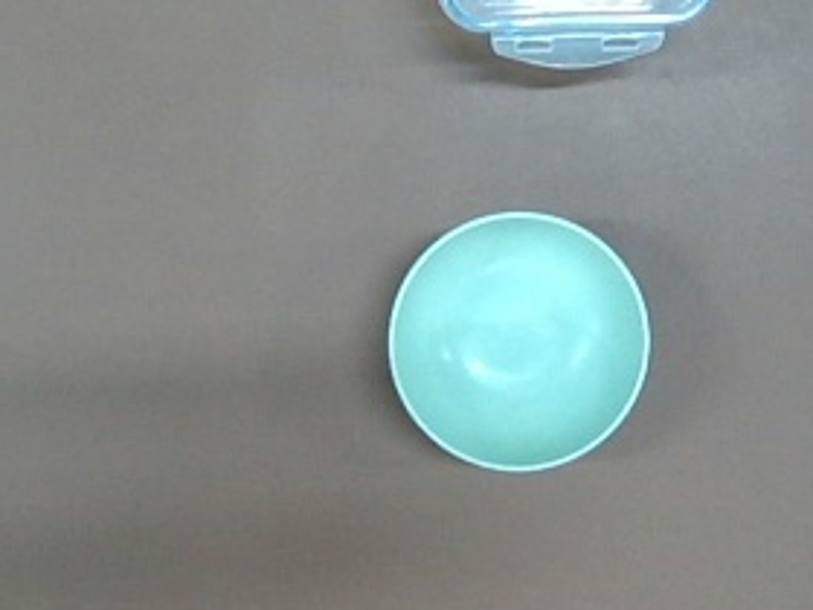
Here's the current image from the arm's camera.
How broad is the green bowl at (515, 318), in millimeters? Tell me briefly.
The green bowl at (515, 318) is roughly 138 millimetres across.
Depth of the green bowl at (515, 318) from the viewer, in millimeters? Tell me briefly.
Along the camera's viewing axis, the green bowl at (515, 318) is 623 millimetres out.
